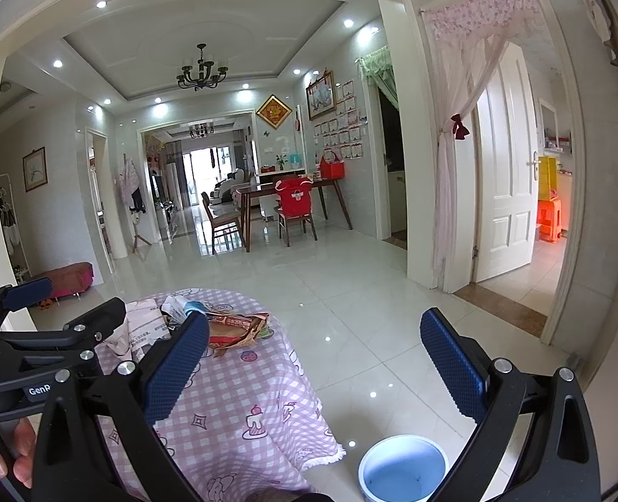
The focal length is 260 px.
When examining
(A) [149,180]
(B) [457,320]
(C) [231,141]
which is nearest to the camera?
(B) [457,320]

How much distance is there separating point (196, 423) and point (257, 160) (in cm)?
467.6

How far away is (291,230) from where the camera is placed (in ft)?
12.257

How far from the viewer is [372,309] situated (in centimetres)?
169.0

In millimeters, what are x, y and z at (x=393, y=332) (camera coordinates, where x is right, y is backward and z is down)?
(485, -1423, 474)

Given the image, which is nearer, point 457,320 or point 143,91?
point 457,320

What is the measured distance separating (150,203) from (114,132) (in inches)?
57.95

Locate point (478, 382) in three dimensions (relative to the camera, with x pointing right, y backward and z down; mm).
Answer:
(52, -62, 42)

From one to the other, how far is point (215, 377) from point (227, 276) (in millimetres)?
2219

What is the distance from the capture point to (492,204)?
5.026ft

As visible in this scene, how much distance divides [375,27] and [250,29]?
4.481 feet

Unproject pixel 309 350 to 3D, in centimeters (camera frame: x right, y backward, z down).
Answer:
(0.2, -138.6, 55.2)

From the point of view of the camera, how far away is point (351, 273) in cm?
224.4

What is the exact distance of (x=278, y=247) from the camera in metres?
3.161

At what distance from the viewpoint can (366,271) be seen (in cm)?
224.9

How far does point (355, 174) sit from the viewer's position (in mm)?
3104

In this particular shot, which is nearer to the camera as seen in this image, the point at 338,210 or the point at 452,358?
the point at 452,358

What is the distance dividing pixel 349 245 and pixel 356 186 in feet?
2.557

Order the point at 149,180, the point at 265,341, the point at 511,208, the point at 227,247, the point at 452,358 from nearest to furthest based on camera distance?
the point at 452,358 < the point at 265,341 < the point at 511,208 < the point at 227,247 < the point at 149,180

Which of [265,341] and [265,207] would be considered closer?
[265,341]

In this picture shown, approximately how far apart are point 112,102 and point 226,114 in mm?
2059

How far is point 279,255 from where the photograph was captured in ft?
9.531

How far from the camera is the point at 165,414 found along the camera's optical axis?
0.065 metres
